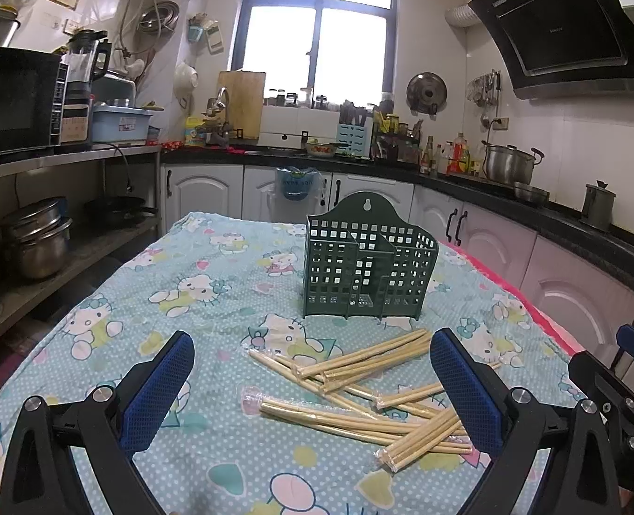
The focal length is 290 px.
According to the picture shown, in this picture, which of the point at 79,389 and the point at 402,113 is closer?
the point at 79,389

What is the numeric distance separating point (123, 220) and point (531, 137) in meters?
1.979

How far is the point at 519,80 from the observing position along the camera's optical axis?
3.124 ft

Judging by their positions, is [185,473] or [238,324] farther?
[238,324]

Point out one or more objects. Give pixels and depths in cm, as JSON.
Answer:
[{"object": "green utensil caddy", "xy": [369, 268], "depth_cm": 36.7}]

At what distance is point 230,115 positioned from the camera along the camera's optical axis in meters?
1.585

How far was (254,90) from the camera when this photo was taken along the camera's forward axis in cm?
157.1

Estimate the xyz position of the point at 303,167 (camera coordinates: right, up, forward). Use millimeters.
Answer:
(-62, 407, 1261)

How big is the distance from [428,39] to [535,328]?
2.063 metres

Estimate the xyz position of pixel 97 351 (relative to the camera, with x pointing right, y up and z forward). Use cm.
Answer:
(-23.9, -10.3, 23.6)

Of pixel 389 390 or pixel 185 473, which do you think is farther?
pixel 389 390

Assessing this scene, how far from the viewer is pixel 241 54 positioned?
5.204 feet

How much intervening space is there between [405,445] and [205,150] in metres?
1.334

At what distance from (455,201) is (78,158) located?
4.197 ft

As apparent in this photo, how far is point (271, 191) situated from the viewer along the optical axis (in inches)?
50.75

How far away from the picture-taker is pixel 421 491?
0.149 m

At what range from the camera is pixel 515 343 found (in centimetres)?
33.9

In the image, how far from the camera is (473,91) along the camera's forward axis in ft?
4.868
